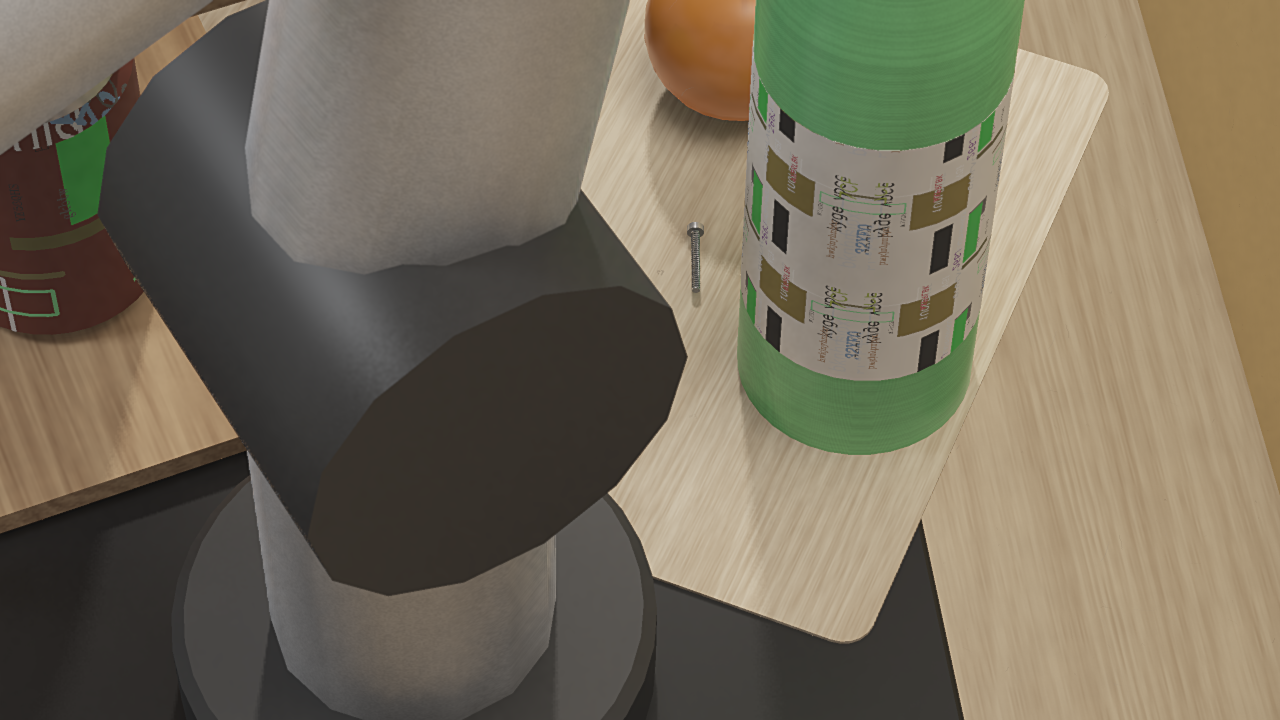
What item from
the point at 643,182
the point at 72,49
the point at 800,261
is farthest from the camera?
the point at 643,182

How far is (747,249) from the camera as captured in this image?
107.2 cm

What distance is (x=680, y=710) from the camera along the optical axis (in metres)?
1.054

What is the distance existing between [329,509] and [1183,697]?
1134mm

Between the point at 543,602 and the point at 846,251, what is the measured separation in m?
0.137

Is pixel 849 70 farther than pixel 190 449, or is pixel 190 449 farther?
pixel 190 449

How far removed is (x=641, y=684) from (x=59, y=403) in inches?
8.61

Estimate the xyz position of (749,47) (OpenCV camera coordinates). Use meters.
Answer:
(0.036, -0.102, 1.148)

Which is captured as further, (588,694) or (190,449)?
(190,449)

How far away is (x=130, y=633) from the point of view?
106.9 cm

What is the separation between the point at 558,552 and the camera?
104.4cm

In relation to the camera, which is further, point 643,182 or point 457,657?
point 643,182

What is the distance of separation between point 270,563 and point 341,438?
0.151 m

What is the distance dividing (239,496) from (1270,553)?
1.037 meters

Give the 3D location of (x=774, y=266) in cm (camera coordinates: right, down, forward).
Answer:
(4.0, -2.8, 105.4)

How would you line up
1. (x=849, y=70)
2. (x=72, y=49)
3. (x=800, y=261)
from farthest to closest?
(x=800, y=261) > (x=849, y=70) > (x=72, y=49)

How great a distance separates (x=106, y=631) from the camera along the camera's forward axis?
1069mm

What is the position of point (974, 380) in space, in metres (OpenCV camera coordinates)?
(0.108, 0.007, 1.127)

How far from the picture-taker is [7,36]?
2.287ft

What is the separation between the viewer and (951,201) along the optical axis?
1.016 meters

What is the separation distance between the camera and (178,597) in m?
1.037

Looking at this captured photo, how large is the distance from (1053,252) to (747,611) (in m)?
1.058

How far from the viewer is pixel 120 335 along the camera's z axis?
112.4cm
